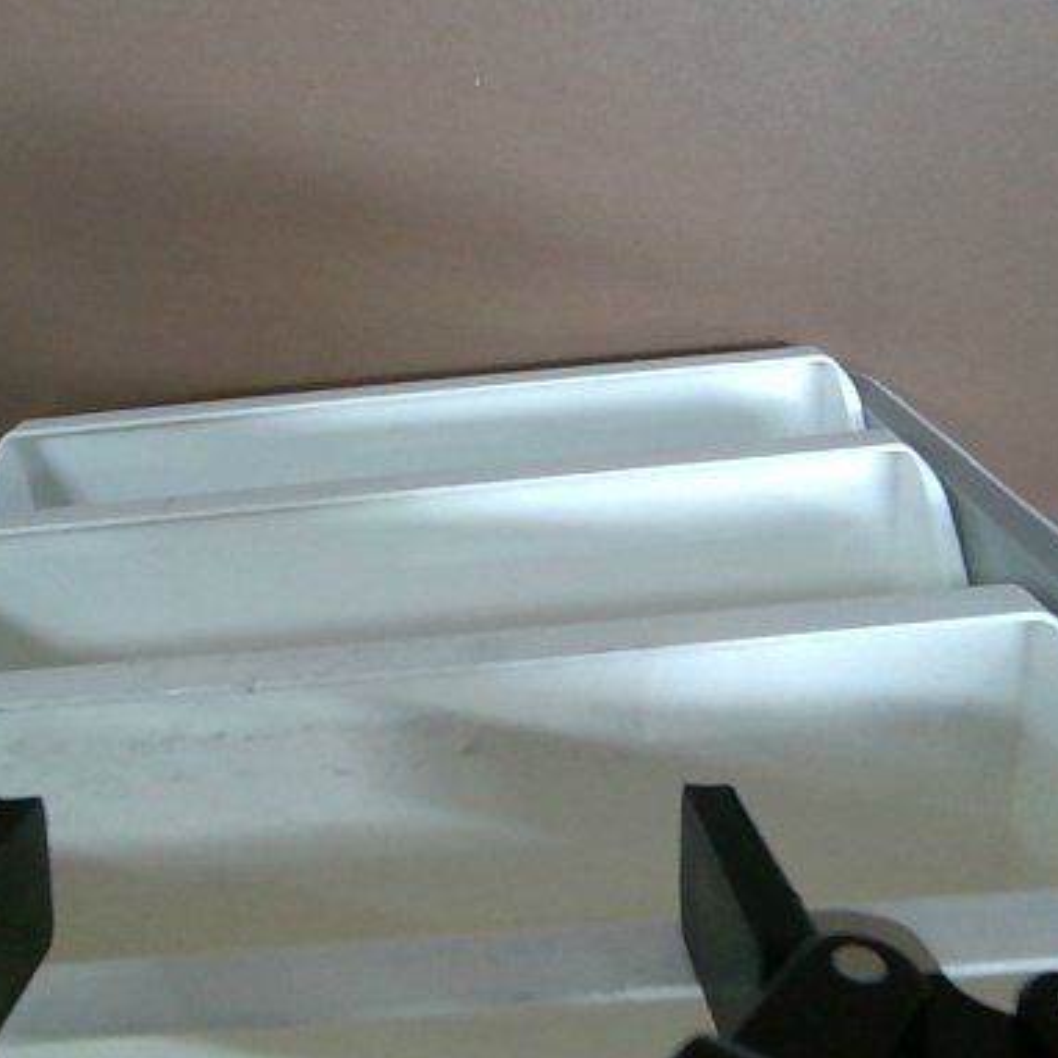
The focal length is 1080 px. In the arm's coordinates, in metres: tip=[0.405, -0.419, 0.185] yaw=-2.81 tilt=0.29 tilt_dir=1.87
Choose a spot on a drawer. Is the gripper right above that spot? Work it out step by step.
Drawer: at (405, 796)
Where the gripper would land: (384, 655)
Gap right in the image ≈ 0.004 m
Gap up in the image ≈ -0.027 m
Image right, in the arm's axes = (cos(yaw), sin(yaw)) = (cos(-2.81), sin(-2.81)) = (-0.946, -0.326)
Image up, in the arm's axes = (-sin(yaw), cos(yaw)) = (0.326, -0.946)
Move = gap right * image right + gap up * image up = 0.004 * (-0.946, -0.326) + (-0.027) * (0.326, -0.946) = (-0.013, 0.024) m
Goal = tip + move = (0.405, -0.419) + (-0.013, 0.024) = (0.392, -0.395) m
Distance to move = sqrt((-0.013)^2 + 0.024^2) = 0.027 m
Lined up (within 0.02 m)? 0.027 >= 0.02, so no
